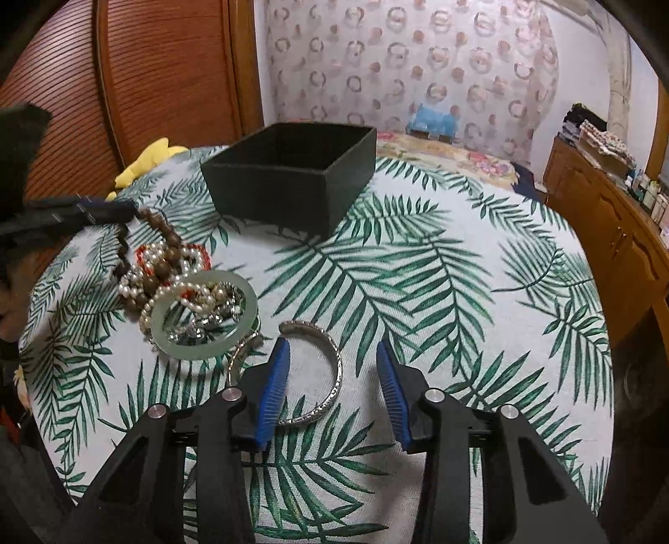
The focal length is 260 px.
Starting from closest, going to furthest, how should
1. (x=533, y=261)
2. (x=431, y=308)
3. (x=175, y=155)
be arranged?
(x=431, y=308), (x=533, y=261), (x=175, y=155)

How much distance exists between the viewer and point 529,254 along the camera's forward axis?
0.598 ft

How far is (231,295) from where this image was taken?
0.162 m

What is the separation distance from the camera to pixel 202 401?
4.75 inches

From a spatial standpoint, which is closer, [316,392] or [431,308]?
[316,392]

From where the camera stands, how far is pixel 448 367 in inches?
5.05

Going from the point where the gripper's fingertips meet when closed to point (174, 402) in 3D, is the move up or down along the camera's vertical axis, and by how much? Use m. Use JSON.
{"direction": "down", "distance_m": 0.034}

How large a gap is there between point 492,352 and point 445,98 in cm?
204.2

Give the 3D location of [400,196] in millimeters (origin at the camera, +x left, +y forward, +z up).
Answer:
(-67, 240, 85)

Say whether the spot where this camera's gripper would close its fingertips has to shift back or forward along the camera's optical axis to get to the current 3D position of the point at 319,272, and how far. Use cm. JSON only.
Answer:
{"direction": "forward", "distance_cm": 5.0}

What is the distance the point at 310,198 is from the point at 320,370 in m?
0.117

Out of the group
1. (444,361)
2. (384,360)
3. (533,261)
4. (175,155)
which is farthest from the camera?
(175,155)

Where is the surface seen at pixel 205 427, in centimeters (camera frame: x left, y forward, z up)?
(3.7, 6.0, -4.2)

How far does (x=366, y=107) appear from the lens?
169.4cm

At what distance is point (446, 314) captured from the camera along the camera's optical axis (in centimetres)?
15.1

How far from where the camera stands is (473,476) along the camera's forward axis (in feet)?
0.284

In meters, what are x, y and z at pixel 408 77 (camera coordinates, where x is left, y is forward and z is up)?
(-0.560, 1.399, 1.522)

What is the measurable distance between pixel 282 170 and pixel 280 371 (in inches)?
5.28

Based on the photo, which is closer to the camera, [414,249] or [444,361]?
[444,361]

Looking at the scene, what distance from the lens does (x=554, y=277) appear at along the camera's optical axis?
0.163m

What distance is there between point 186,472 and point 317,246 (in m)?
0.178

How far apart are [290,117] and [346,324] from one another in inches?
94.40

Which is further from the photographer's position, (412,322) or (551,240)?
(551,240)

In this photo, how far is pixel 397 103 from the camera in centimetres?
158.7

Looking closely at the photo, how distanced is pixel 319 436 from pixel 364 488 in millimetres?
35

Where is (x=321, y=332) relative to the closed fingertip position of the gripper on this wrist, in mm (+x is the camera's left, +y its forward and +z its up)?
(8, 12, 9)

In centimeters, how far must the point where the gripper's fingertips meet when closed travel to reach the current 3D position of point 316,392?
2.3
